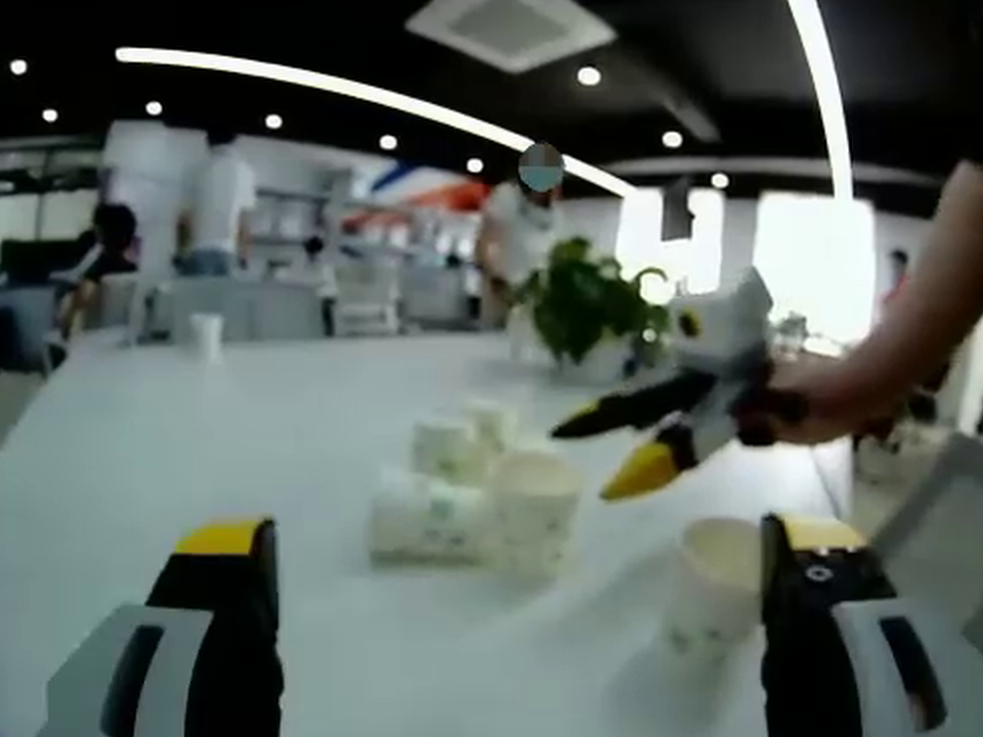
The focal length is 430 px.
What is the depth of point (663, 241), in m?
2.348
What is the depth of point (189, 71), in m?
2.765
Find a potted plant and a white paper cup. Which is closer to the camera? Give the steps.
Potted plant: pixel (595, 323), depth ≈ 85.9 cm
White paper cup: pixel (711, 613), depth ≈ 16.1 cm
Depths: 16.1 < 85.9
Answer: white paper cup
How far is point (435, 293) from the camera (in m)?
2.960
